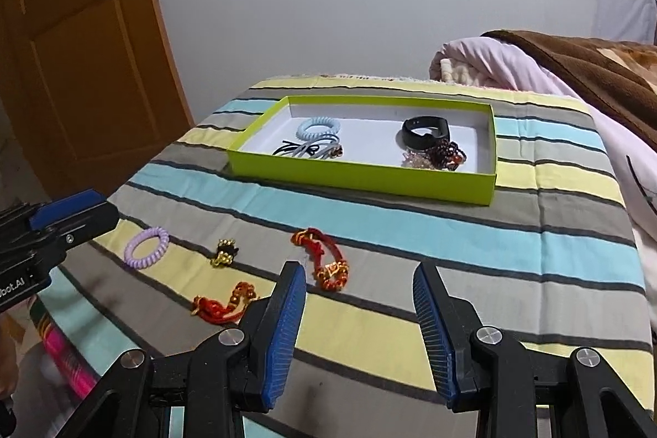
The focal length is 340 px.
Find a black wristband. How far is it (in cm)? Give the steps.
Position in the image: (428, 141)
Endpoints: (402, 137), (448, 129)
Size in pixels = sqrt((448 - 402)^2 + (137 - 129)^2) = 47 px
Physical size ≈ 5.4 cm
Depth = focal length * physical size / size in pixels = 340 * 5.4 / 47 = 39.1 cm
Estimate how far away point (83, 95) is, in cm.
98.1
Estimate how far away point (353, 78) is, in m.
0.571
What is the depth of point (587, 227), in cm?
24.8
